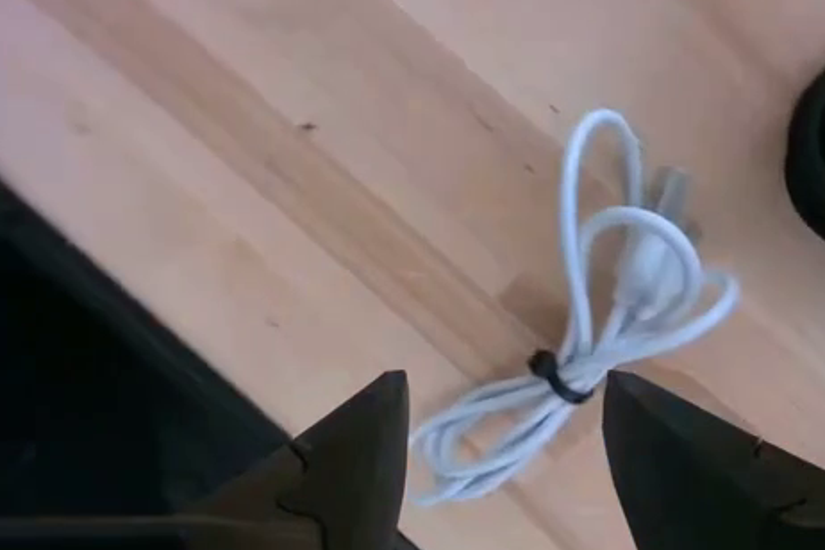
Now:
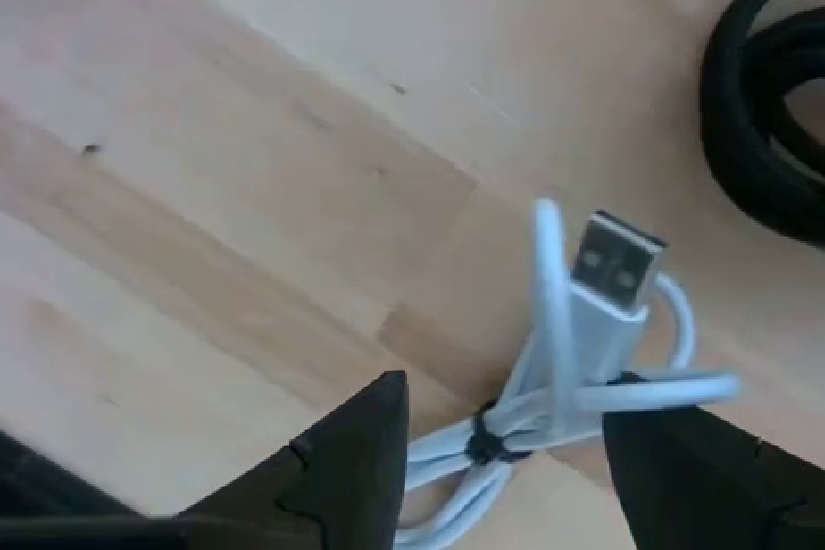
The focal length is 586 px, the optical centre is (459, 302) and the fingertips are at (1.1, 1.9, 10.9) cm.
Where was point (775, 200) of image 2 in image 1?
out of view
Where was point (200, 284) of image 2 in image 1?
[369, 241]
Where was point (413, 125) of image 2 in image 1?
[561, 137]
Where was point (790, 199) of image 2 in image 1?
out of view
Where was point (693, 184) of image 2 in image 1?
[772, 203]
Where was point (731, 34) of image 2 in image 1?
[817, 95]
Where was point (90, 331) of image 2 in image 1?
[273, 269]
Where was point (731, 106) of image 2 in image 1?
[810, 147]
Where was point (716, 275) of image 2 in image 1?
[780, 274]
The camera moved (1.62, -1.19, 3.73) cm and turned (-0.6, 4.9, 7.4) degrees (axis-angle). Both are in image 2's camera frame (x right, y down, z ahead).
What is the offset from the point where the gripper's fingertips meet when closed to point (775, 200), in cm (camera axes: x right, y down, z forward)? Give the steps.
In image 1: out of view, so can't triangulate
Depth: about 9.6 cm
Right of the camera = (x - centre x) * depth / focal length = (775 - 459) * 9.6 / 586 = 5.2 cm
Down from the camera = (y - centre y) * depth / focal length = (200 - 302) * 9.6 / 586 = -1.7 cm
Offset = (right, down, depth) - fingertips = (5.2, -1.7, 9.6) - (1.1, 1.9, 10.9) = (4.1, -3.6, -1.3) cm
Is that point where the fingertips would close? no
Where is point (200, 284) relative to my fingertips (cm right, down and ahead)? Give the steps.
In image 1: (369, 241)
Lens distortion: small
Without the rotation = (369, 241) rotated by (0.6, -4.9, -7.4) degrees = (309, 249)
Parallax in x = 309 - 200 = 109 px
Pixels from centre = 309 - 459 = -150 px
Depth = (focal length * move right - pixels from centre * move ahead) / parallax = (586 * 1.62 - (-150) * 3.73) / 109 = (949.32 - (-559.5)) / 109 = 1508.82 / 109 = 13.8 cm
Right of the camera = (x - centre x) * depth / focal length = (200 - 459) * 13.8 / 586 = -6.1 cm
Down from the camera = (y - centre y) * depth / focal length = (284 - 302) * 13.8 / 586 = -0.4 cm
Offset = (right, down, depth) - fingertips = (-6.1, -0.4, 13.8) - (1.1, 1.9, 10.9) = (-7.2, -2.3, 2.9) cm
Is that point where the fingertips would close? no
